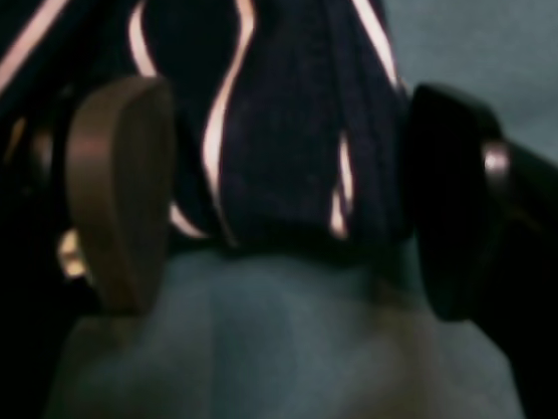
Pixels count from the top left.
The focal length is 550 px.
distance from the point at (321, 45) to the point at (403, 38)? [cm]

3

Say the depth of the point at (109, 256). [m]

0.08

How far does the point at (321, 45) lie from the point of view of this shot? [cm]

11

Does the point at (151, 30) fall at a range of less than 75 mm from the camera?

nope

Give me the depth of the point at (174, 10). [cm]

12

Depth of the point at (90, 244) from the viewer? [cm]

8

